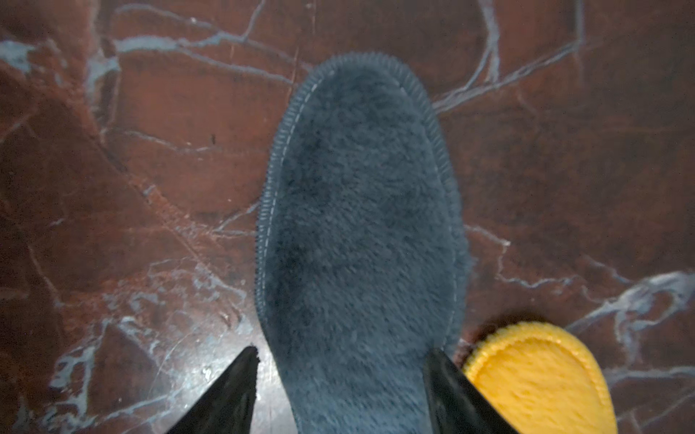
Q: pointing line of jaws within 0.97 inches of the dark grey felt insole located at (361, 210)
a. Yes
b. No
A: b
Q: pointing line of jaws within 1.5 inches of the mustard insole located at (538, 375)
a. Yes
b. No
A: b
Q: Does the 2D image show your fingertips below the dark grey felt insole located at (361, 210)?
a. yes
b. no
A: a
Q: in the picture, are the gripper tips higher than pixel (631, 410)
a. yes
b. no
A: a
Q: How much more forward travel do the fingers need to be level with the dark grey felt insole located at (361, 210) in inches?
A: 0.9 inches.
